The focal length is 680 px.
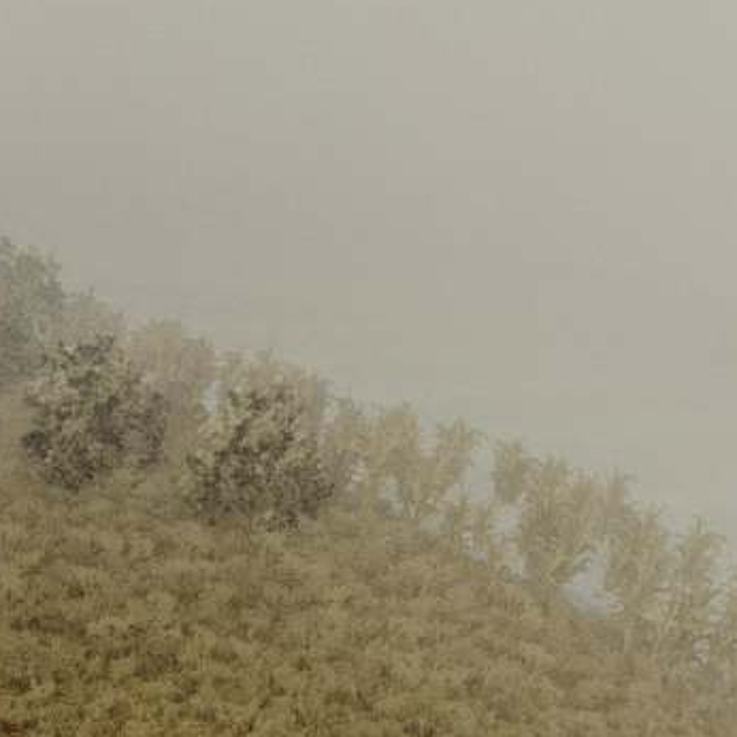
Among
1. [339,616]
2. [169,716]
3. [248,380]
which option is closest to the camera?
[169,716]

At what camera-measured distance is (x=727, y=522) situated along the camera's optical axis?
1857 cm

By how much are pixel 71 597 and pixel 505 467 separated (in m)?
10.6

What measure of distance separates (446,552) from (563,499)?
340 cm

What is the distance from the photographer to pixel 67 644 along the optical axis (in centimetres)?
872

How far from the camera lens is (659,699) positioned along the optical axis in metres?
10.00

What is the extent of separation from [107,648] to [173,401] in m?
10.7

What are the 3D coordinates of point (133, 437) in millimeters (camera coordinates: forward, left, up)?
(16486, 5775, -1780)

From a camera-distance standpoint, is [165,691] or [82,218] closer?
[165,691]

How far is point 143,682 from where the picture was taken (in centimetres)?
889

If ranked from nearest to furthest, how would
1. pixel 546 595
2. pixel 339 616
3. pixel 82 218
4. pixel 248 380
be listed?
pixel 339 616, pixel 546 595, pixel 248 380, pixel 82 218

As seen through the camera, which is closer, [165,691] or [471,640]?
[165,691]

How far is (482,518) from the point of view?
14.2 metres

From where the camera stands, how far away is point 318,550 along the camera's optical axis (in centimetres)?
1266

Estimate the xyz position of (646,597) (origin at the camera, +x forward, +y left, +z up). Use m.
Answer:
(11.38, -4.80, -3.99)

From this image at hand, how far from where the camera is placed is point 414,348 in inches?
1328

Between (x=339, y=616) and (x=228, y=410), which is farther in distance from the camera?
(x=228, y=410)

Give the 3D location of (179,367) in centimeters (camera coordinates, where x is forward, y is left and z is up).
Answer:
(1977, 545, -10)

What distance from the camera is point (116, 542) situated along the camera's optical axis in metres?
11.7

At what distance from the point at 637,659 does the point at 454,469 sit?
22.5 ft

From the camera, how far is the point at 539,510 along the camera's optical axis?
13603 millimetres
